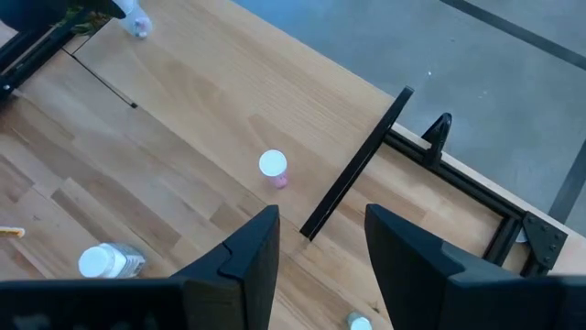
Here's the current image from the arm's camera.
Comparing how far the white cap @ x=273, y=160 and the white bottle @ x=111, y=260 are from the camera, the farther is the white bottle.
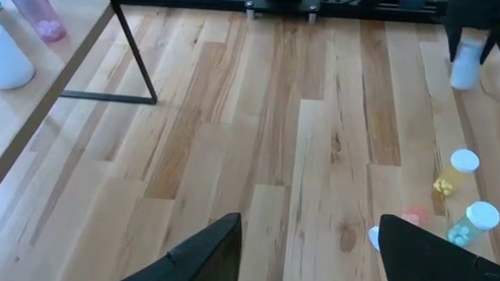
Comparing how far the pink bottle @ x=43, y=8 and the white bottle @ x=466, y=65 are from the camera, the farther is the white bottle.
